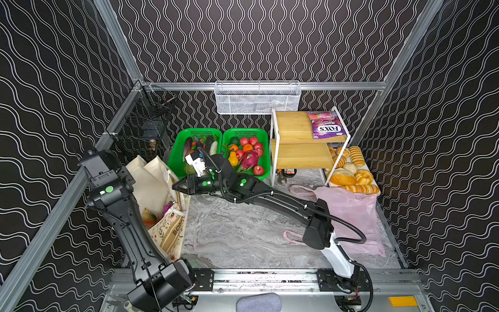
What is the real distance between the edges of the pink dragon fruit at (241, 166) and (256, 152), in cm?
11.4
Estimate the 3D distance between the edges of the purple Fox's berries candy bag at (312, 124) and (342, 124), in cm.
12.5
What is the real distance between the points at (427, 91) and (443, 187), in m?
0.361
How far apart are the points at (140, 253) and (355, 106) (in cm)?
114.5
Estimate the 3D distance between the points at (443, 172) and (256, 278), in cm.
76.9
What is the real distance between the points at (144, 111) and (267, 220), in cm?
83.2
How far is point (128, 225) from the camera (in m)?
0.411
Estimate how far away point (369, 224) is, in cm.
89.8
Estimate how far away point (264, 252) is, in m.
0.833
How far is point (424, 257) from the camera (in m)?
0.743
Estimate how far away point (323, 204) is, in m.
0.535
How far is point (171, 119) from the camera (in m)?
1.135
